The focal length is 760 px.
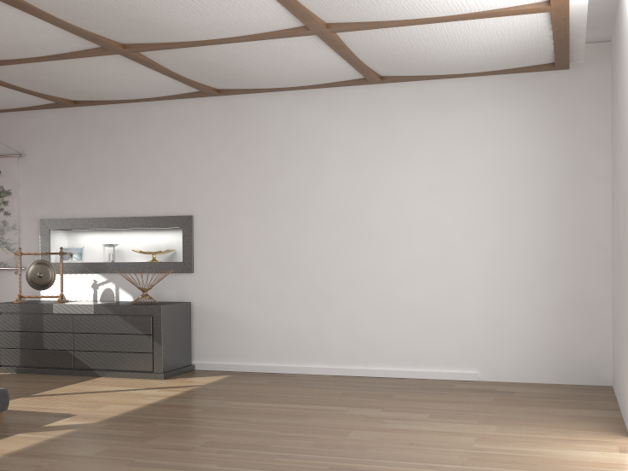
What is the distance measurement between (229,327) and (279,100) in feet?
6.59

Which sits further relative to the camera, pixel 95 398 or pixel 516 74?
pixel 516 74

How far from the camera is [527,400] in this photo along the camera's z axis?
507cm

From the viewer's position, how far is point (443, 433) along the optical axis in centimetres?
414

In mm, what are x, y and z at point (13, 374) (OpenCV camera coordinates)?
(-2598, 1201, 6594)

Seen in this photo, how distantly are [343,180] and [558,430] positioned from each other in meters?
2.88

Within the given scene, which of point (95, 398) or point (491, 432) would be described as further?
point (95, 398)

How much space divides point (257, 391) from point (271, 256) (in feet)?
4.43

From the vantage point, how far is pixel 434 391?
5481 millimetres

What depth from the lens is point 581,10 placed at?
438cm

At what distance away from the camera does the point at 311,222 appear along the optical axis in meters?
6.41

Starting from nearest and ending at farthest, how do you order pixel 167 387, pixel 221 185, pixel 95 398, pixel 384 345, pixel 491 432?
pixel 491 432
pixel 95 398
pixel 167 387
pixel 384 345
pixel 221 185

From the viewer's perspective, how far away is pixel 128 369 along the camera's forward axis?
630cm

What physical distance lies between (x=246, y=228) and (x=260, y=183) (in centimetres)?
40

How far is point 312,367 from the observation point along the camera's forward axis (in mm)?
6348

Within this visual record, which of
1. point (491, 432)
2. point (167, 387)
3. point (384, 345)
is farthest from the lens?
point (384, 345)

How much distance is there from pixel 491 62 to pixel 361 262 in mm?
1923

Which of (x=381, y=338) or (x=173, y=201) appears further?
(x=173, y=201)

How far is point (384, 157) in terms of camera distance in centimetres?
622

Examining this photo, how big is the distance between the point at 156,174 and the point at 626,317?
14.1 feet

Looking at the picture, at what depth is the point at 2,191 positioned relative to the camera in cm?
741

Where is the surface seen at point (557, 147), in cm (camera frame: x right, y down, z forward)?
(187, -68, 578)

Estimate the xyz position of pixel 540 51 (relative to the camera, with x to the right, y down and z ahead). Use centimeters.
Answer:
(152, -124, 509)
